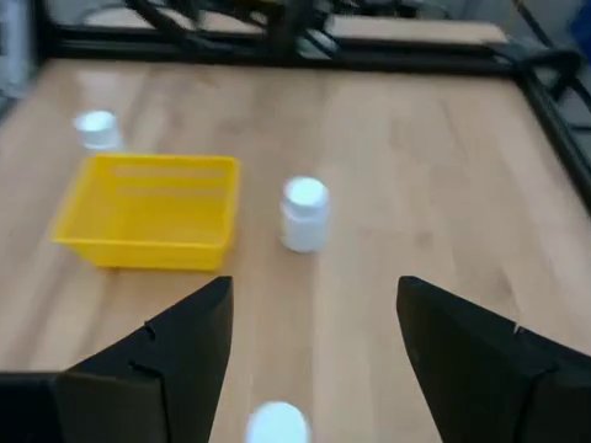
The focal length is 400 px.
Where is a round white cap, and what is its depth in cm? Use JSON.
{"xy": [277, 425], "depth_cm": 23.8}
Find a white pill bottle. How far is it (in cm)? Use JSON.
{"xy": [304, 201], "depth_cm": 35.3}
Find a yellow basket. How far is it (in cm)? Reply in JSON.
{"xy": [145, 217], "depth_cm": 42.9}
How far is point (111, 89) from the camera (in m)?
0.579
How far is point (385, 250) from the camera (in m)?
0.404
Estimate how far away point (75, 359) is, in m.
0.332
